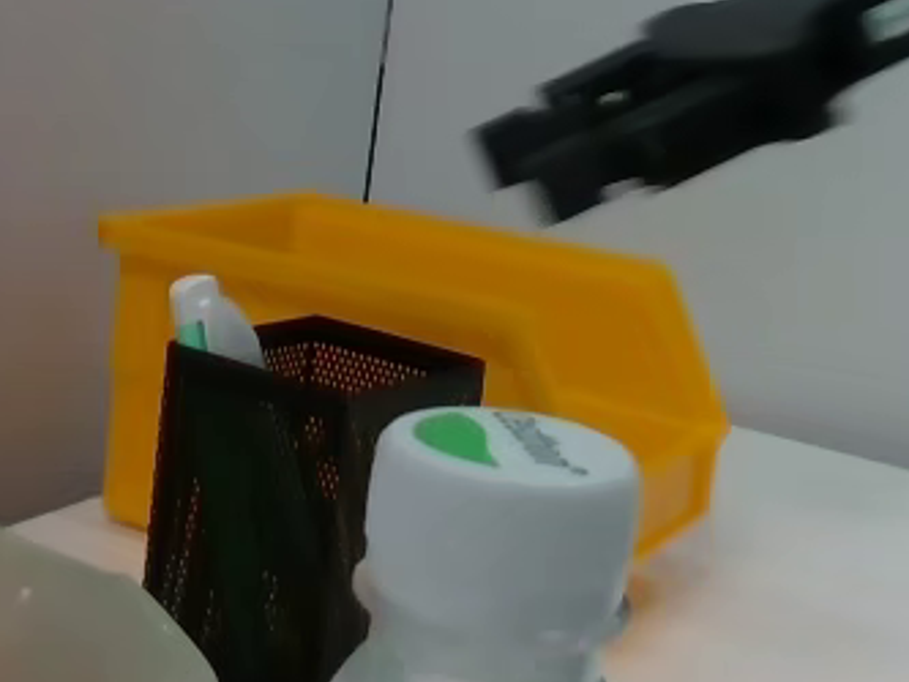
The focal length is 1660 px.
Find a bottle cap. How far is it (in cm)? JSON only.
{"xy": [500, 514], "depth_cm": 18.4}
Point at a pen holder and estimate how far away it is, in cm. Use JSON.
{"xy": [266, 448], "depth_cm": 47.6}
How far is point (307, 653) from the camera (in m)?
0.472
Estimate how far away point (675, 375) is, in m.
0.667
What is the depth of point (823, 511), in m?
0.767
